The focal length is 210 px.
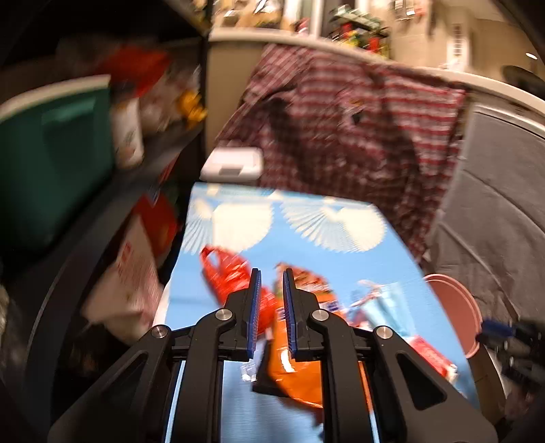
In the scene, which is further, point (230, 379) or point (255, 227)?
point (255, 227)

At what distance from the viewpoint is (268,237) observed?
1.347 ft

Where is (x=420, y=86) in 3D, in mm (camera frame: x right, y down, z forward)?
(457, -420, 427)

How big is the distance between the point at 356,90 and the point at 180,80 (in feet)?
2.032

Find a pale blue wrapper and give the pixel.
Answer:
(388, 307)

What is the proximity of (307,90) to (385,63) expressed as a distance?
0.988 ft

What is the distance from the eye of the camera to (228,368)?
0.204 m

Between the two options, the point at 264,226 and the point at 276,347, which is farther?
the point at 264,226

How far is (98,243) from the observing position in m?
0.185

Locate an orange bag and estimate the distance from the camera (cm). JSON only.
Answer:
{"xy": [300, 378], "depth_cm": 16.9}

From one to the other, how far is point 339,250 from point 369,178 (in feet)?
1.345

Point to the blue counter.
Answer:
[238,402]

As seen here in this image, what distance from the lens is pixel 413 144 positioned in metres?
0.502

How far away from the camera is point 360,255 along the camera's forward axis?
39.6 cm

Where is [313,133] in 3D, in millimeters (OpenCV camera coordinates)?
(150, -325, 714)

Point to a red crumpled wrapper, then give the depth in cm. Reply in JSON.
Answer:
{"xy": [223, 269], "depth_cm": 27.1}

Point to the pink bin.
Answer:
(458, 307)

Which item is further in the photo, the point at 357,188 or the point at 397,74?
the point at 357,188

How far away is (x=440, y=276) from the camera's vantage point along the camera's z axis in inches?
15.88

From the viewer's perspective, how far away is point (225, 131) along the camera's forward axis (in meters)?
0.719

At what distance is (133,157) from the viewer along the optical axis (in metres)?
0.289

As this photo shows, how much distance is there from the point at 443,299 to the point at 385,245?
0.905 ft
